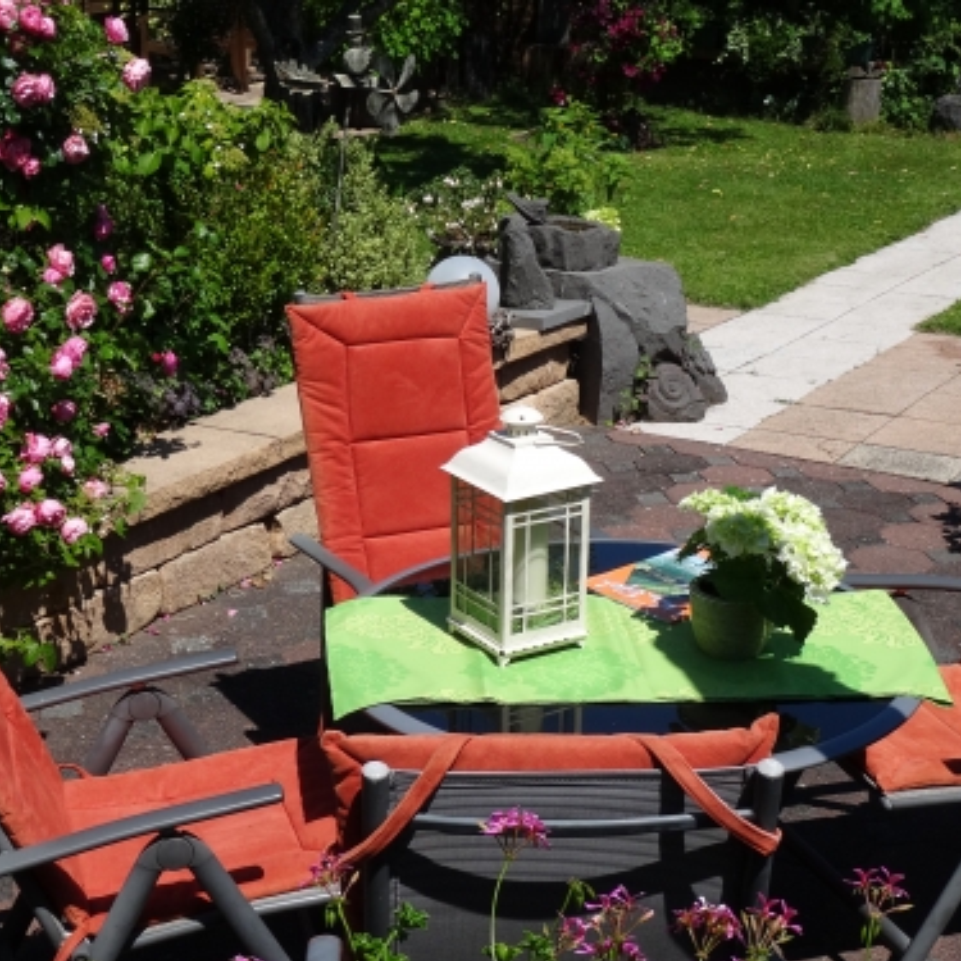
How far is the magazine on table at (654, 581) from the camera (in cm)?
422.3
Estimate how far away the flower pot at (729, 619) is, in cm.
376.5
